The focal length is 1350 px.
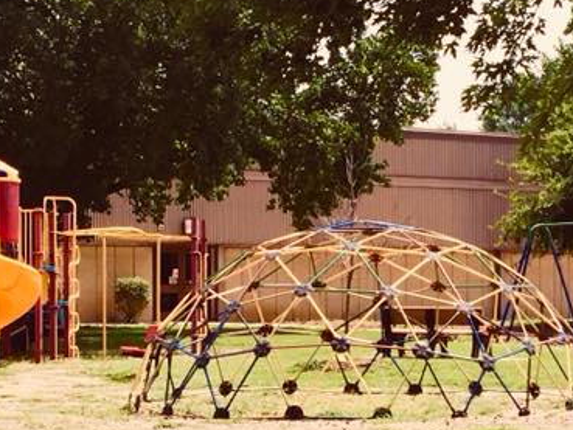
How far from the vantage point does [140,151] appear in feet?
87.7

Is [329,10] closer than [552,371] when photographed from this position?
Yes

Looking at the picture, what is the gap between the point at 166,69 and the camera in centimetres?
2650

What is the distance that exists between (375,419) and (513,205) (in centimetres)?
2377

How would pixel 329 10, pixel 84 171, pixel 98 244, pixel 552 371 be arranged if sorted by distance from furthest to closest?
pixel 98 244, pixel 84 171, pixel 552 371, pixel 329 10

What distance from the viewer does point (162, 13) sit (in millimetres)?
26076

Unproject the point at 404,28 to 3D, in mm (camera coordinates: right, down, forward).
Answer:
(587, -922, 6739)

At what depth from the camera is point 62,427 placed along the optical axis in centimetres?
1373

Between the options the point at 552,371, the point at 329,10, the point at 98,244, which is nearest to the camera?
the point at 329,10

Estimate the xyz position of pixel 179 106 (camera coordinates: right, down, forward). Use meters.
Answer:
(-2.03, -2.06, 26.11)

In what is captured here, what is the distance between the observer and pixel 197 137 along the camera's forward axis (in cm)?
2647

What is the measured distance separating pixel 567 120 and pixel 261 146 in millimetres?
8450

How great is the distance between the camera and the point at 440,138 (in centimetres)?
4396

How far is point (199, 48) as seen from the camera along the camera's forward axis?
6874mm

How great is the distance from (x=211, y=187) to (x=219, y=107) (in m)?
2.99

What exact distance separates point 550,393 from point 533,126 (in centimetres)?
721

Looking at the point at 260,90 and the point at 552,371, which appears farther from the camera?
the point at 552,371

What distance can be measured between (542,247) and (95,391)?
78.0 ft

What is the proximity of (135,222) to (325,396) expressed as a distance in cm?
2565

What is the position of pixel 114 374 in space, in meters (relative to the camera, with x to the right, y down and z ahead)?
(-2.60, 2.42, 20.52)

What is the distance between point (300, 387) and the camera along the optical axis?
18.3m

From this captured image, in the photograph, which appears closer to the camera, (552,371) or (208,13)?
(208,13)

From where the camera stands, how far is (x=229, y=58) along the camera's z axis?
7.57 m
